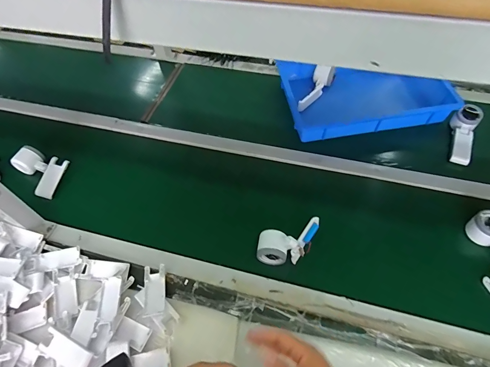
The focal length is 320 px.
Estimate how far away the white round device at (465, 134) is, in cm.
79.9
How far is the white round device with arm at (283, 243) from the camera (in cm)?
64.4
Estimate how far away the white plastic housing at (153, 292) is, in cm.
61.3
